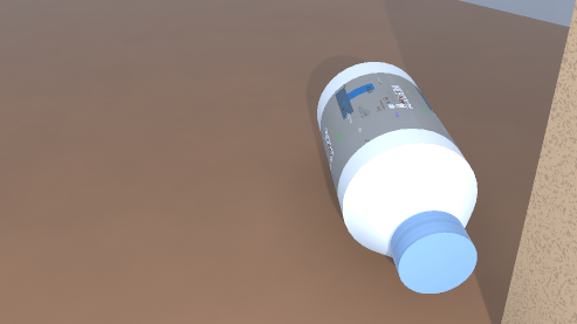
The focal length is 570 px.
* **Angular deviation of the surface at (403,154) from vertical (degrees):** 54
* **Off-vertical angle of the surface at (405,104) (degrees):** 80
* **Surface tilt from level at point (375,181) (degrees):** 55
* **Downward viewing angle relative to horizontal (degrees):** 32
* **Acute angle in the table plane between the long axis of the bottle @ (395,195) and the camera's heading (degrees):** 4
